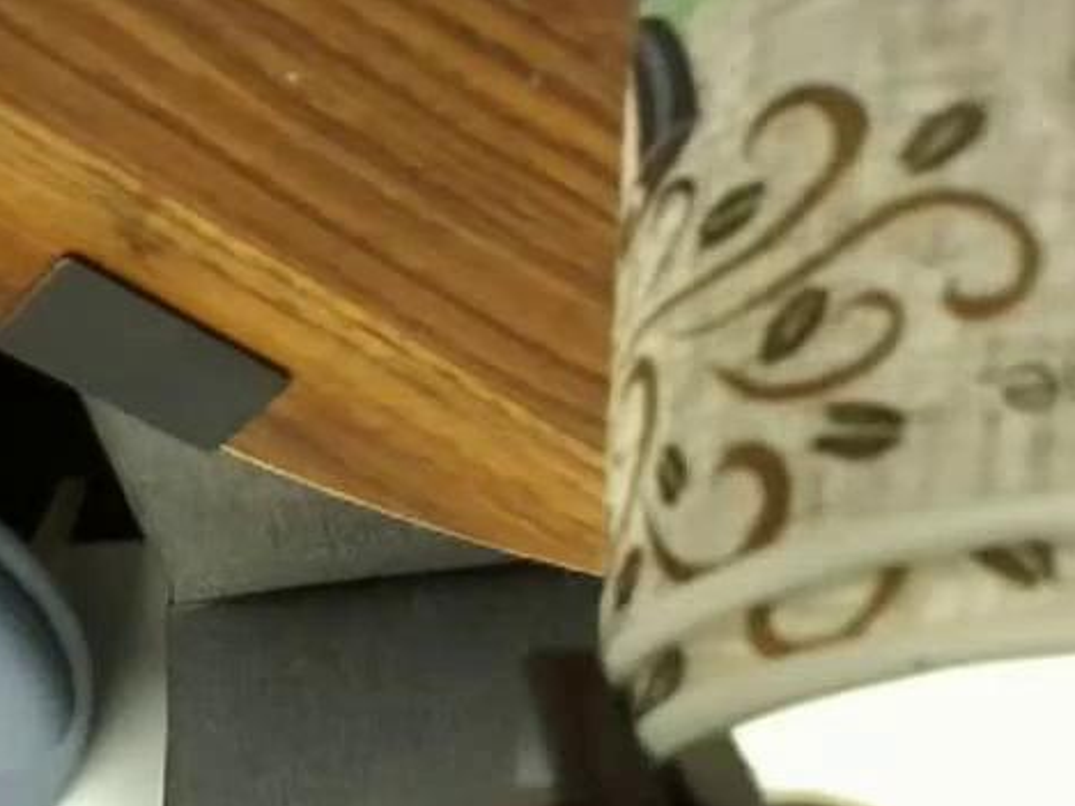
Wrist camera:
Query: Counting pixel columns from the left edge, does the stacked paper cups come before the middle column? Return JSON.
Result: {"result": "no"}
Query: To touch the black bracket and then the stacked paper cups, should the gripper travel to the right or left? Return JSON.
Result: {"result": "right"}
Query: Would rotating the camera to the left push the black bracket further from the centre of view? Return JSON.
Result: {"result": "no"}
